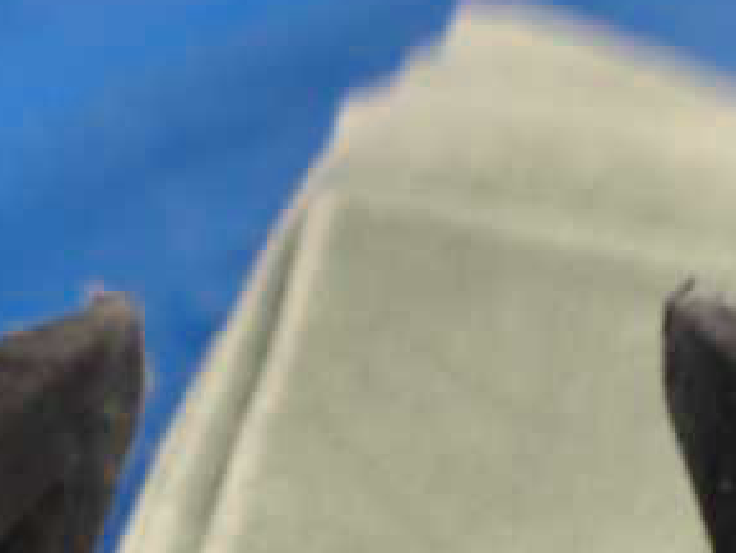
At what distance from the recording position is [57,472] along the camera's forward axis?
0.137 metres

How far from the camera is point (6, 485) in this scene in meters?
0.121

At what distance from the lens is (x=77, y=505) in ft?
0.478

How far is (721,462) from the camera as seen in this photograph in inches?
5.69

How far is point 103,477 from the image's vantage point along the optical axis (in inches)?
6.03

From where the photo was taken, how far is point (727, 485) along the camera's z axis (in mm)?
145

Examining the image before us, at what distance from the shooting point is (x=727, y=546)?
0.145 m
